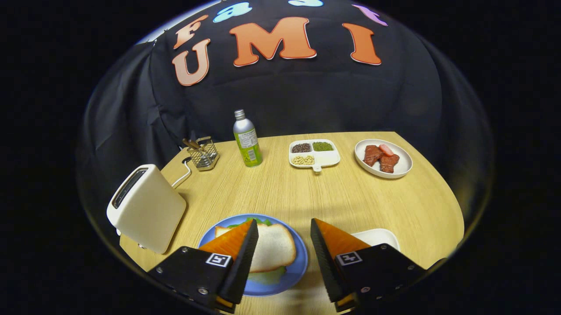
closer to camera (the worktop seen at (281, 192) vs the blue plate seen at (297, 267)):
The blue plate
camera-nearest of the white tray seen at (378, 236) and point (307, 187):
The white tray seen at (378, 236)
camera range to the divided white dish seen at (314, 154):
44 centimetres
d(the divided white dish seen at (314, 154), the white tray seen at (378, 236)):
33 centimetres
